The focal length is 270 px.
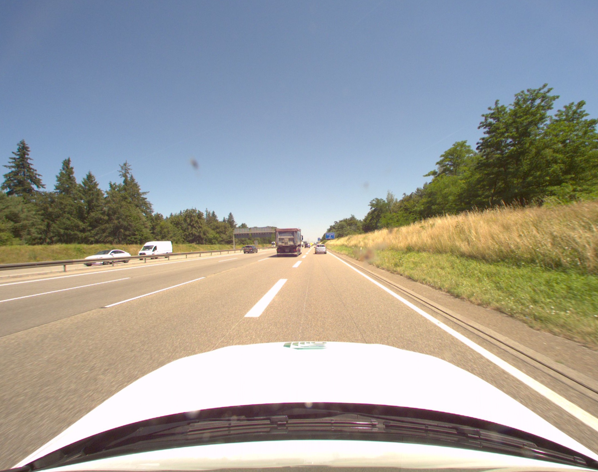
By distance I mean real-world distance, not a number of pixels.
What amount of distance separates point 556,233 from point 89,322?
1131 cm

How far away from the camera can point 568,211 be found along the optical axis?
757 centimetres

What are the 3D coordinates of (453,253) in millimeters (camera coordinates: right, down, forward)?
(6658, 753, 11326)

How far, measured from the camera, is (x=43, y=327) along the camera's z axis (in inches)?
199

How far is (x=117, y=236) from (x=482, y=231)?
80.4 meters

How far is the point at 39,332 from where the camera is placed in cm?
483

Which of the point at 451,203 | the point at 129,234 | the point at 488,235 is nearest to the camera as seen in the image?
the point at 488,235

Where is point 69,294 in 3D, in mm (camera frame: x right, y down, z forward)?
(-7421, 1887, 8637)

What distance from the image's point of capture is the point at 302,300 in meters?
7.20

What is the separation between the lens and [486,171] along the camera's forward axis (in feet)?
102

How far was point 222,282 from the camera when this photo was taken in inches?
426

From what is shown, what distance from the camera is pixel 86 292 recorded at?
9.11 meters

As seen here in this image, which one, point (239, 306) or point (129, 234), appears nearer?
point (239, 306)

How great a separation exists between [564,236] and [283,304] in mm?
7418

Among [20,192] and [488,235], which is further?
[20,192]

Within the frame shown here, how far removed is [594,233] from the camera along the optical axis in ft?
19.3

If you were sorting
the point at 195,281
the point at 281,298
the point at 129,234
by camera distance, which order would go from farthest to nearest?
the point at 129,234, the point at 195,281, the point at 281,298

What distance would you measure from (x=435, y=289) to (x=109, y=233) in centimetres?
8149

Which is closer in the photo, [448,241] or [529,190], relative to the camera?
[448,241]

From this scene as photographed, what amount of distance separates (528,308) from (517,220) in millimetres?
5749

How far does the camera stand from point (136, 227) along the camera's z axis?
7498 centimetres

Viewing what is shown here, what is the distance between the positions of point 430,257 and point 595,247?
6705 millimetres

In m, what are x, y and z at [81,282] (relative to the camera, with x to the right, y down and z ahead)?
(-9.34, 1.99, 11.45)
